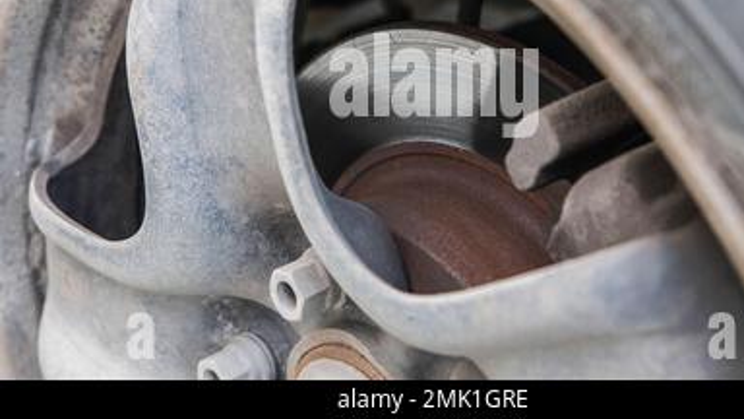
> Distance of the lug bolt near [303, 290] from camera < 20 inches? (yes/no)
no
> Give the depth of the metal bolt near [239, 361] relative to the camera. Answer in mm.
roughly 641 millimetres
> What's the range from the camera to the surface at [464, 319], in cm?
roughly 54 centimetres
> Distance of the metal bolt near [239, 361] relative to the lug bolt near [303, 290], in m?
roughly 0.05 metres
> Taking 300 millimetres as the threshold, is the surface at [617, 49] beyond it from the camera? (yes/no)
yes
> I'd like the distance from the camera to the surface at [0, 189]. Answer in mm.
roughly 683 millimetres
